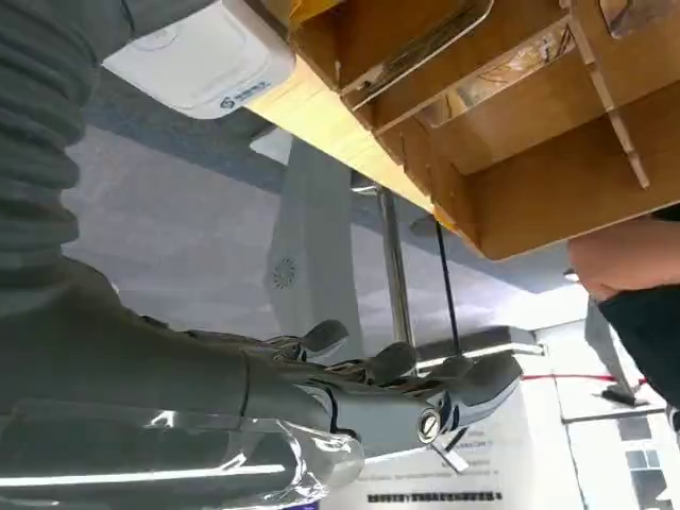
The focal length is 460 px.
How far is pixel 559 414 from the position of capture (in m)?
5.59

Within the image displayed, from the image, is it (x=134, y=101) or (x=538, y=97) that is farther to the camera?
(x=134, y=101)

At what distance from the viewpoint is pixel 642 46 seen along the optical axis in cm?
21.0

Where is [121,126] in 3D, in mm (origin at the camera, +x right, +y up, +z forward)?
(-679, 402, 1508)

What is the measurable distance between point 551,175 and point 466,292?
146.38 inches

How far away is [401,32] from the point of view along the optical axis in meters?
0.19

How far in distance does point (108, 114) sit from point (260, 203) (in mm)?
741

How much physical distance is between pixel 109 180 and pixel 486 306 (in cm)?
352.2

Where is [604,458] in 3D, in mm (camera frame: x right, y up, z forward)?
(3055, -2363, 4999)

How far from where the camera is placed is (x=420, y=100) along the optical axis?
21.0 centimetres

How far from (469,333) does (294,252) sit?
4541 mm

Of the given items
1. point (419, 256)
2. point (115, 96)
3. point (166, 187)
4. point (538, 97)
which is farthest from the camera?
point (419, 256)

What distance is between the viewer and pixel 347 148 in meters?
0.40

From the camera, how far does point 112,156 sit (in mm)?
1646

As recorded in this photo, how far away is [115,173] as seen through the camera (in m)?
1.75

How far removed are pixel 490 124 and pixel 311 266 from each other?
3.616 ft

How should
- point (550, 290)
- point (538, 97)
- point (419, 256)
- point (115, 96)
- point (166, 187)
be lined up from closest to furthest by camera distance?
1. point (538, 97)
2. point (115, 96)
3. point (166, 187)
4. point (419, 256)
5. point (550, 290)

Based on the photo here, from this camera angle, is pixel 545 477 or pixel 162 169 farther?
pixel 545 477

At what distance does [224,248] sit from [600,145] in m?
2.37

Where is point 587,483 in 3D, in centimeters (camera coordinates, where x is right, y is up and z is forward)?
(289.1, -268.9, 507.1)

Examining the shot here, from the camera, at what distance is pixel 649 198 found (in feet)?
0.71

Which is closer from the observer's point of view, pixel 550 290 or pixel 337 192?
pixel 337 192

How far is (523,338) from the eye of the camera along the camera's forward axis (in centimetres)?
553.9
